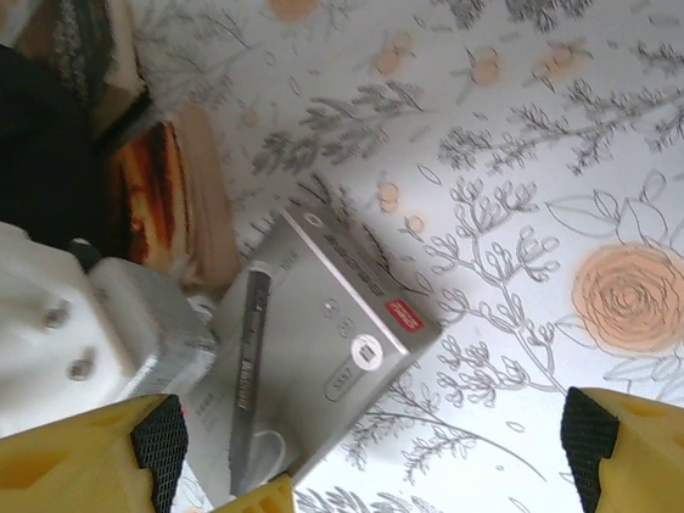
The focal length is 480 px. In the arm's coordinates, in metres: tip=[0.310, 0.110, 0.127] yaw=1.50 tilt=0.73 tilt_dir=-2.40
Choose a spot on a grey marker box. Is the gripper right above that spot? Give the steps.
Grey marker box: pixel (321, 349)
Where the gripper would land: (526, 328)
Error right in the image ≈ -0.075 m
Error up in the image ≈ -0.009 m
Image right, in the arm's axes = (cos(yaw), sin(yaw)) = (cos(1.50), sin(1.50)) = (0.071, 0.997)
Image up, in the arm's axes = (-sin(yaw), cos(yaw)) = (-0.997, 0.071)
Move = error right × image right + error up × image up = -0.075 × (0.071, 0.997) + (-0.009) × (-0.997, 0.071) = (0.004, -0.075) m
New position = tip + move = (0.310, 0.110) + (0.004, -0.075) = (0.314, 0.035) m
Distance to move = √(0.004² + (-0.075)²) = 0.075 m
Lined up (within 0.02 m)? 0.075 ≥ 0.02, so no
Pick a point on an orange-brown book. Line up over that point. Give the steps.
Orange-brown book: pixel (157, 202)
Where the gripper would land: (526, 328)
Error right in the image ≈ -0.202 m
Error up in the image ≈ 0.062 m
Image right, in the arm's axes = (cos(yaw), sin(yaw)) = (cos(1.50), sin(1.50)) = (0.071, 0.997)
Image up, in the arm's axes = (-sin(yaw), cos(yaw)) = (-0.997, 0.071)
Move = error right × image right + error up × image up = -0.202 × (0.071, 0.997) + 0.062 × (-0.997, 0.071) = (-0.076, -0.197) m
New position = tip + move = (0.310, 0.110) + (-0.076, -0.197) = (0.234, -0.087) m
Distance to move = √((-0.076)² + (-0.197)²) = 0.211 m
Already lined up (within 0.02 m)? 0.211 ≥ 0.02, so no
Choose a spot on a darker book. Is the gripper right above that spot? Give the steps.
Darker book: pixel (84, 27)
Where the gripper would land: (526, 328)
Error right in the image ≈ -0.294 m
Error up in the image ≈ 0.195 m
Image right, in the arm's axes = (cos(yaw), sin(yaw)) = (cos(1.50), sin(1.50)) = (0.071, 0.997)
Image up, in the arm's axes = (-sin(yaw), cos(yaw)) = (-0.997, 0.071)
Move = error right × image right + error up × image up = -0.294 × (0.071, 0.997) + 0.195 × (-0.997, 0.071) = (-0.215, -0.279) m
New position = tip + move = (0.310, 0.110) + (-0.215, -0.279) = (0.095, -0.169) m
Distance to move = √((-0.215)² + (-0.279)²) = 0.352 m
Lined up (within 0.02 m)? 0.352 ≥ 0.02, so no
